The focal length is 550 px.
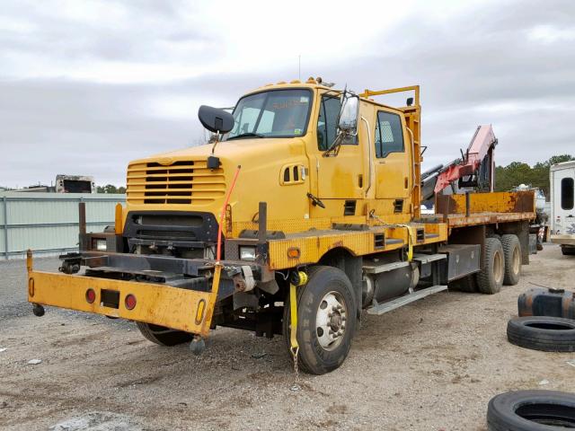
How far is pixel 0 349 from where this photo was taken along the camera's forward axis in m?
7.09

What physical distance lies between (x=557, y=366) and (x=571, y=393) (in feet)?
4.65

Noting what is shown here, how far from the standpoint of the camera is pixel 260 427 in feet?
14.5

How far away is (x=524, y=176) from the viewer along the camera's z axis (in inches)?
2200

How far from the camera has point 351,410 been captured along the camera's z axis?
15.5ft

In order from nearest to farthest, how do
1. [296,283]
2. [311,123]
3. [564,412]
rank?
[564,412]
[296,283]
[311,123]

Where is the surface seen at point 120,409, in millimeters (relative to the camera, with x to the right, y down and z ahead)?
(-1482, 1721, 4891)

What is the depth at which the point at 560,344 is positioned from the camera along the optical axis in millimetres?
6340

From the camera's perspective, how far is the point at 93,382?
5.66m

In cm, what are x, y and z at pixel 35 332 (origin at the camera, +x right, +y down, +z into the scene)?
(-367, 171, 802)

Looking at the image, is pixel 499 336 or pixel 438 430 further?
pixel 499 336

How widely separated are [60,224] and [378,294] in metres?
15.4

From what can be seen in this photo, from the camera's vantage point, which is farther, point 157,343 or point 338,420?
point 157,343

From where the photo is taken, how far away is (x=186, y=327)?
14.7ft

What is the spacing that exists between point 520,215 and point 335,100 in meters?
6.99

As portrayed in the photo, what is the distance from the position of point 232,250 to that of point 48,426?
2100mm

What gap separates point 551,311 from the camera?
7.57m

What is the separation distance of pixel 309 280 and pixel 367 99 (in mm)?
2889

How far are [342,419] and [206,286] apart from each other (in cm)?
164

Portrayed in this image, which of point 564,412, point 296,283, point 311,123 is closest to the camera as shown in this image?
point 564,412

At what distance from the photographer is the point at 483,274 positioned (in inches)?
397

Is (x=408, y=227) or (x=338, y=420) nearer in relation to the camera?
(x=338, y=420)

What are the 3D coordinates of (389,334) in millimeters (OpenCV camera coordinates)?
(1374, 1603, 7410)
